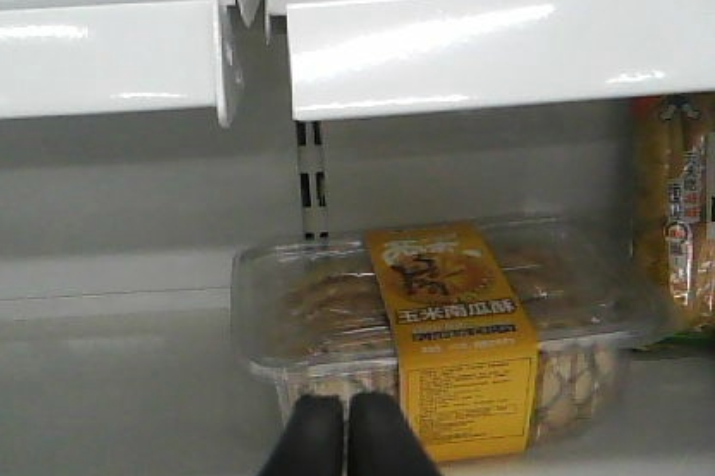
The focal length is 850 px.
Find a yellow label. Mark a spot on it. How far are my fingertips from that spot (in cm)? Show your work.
Where the fingertips would meet: pixel (347, 457), depth ≈ 12.0 cm
Yellow label: pixel (464, 332), depth ≈ 44.1 cm
Forward = object depth - fingertip depth = 44.1 - 12.0 = 32.1 cm
Right of the fingertips ≈ 6.1 cm
Down from the fingertips ≈ 1.5 cm
Straight-line distance = √(forward² + right² + down²) = √(32.1² + 6.1² + 1.5²) = 32.7 cm
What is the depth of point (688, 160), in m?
0.549
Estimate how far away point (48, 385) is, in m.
0.585
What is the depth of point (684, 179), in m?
0.550
